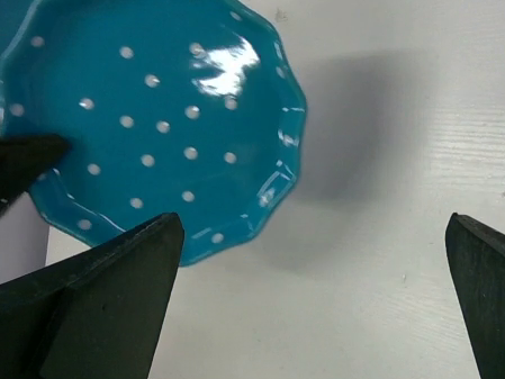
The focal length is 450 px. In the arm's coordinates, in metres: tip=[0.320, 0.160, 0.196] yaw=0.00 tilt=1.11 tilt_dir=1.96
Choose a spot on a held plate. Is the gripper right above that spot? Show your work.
Held plate: pixel (152, 106)
Spot straight below the gripper: (488, 218)
Offset right in the picture ≈ -0.160 m
Offset up in the picture ≈ 0.072 m
Picture right, in the arm's axes = (cos(yaw), sin(yaw)) = (cos(0.00), sin(0.00)) = (1.000, 0.000)
Picture up, in the arm's axes = (-sin(yaw), cos(yaw)) = (0.000, 1.000)
Move = offset right · picture right + offset up · picture up = -0.160 · (1.000, 0.000) + 0.072 · (0.000, 1.000) = (-0.160, 0.072) m
Target = tip + move = (0.320, 0.160) + (-0.160, 0.072) = (0.160, 0.232) m
Distance to move = √((-0.160)² + 0.072²) = 0.175 m
Lined up (within 0.02 m)? 0.175 ≥ 0.02, so no
